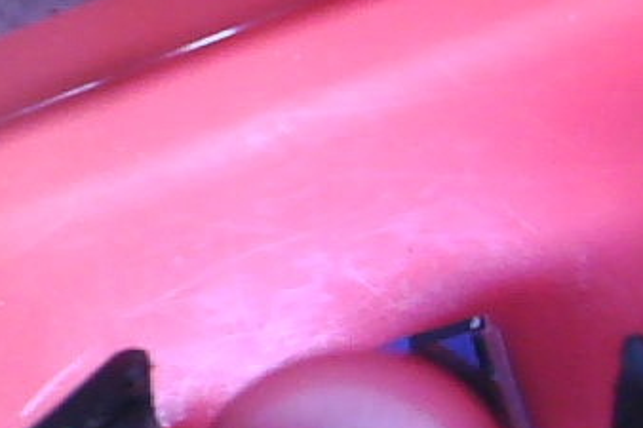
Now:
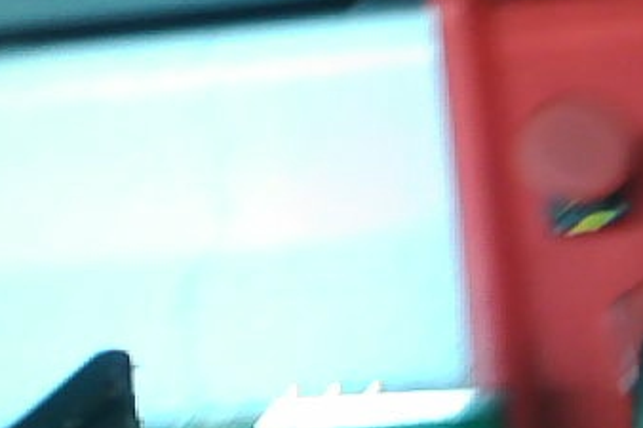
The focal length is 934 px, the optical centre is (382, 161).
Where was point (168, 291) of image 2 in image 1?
out of view
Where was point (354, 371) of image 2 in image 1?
out of view
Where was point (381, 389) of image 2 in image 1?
out of view
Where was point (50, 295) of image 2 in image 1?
out of view
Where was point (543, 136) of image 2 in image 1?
out of view
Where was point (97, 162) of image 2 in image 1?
out of view
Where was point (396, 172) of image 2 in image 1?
out of view
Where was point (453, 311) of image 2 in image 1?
out of view
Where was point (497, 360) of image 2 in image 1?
out of view
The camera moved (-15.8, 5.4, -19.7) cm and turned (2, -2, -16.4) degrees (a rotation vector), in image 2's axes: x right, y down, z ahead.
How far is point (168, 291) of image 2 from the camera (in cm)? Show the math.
Match in image 1: out of view, so can't triangulate
Depth by eye ≈ 39.3 cm
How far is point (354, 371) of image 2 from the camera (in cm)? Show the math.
Match in image 1: out of view, so can't triangulate
Depth by eye ≈ 37.2 cm
